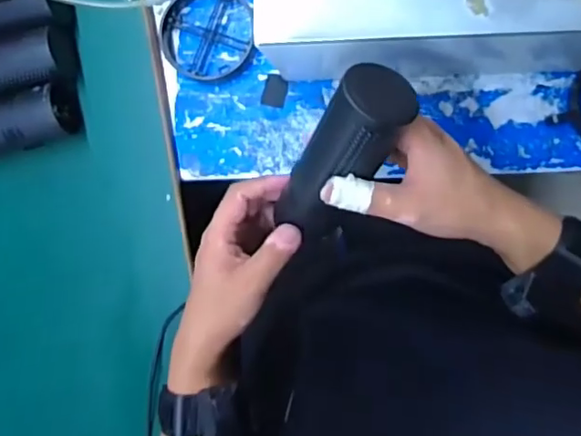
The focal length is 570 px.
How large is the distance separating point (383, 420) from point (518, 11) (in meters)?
0.301

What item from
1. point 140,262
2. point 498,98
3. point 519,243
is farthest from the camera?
point 140,262

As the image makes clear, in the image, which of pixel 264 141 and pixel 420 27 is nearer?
pixel 420 27

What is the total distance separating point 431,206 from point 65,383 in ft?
1.476

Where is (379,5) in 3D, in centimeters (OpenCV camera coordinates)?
(6.8, -16.3, 41.8)

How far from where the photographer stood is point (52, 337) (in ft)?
2.098

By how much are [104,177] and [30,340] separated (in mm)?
190

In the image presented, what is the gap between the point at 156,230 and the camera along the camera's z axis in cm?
60.1

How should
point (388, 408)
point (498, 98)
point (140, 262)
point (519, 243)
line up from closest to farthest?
point (388, 408)
point (519, 243)
point (498, 98)
point (140, 262)

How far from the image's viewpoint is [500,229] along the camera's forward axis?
0.397 metres

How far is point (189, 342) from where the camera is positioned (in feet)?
1.550

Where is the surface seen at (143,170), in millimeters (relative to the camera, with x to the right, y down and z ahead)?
(-149, -51, 598)

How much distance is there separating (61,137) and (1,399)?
28.3 centimetres

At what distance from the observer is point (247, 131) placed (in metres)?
0.598

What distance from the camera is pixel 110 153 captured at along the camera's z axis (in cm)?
60.1

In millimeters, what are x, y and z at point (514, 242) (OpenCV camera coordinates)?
(160, 17, 398)

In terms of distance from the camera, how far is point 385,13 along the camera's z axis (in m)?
0.417

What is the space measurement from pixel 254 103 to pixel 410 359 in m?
0.320

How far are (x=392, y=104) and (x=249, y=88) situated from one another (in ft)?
0.888

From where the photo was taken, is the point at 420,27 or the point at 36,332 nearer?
the point at 420,27

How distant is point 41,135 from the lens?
1.916 feet

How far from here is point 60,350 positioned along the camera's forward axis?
25.14 inches

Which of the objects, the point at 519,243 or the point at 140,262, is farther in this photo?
the point at 140,262
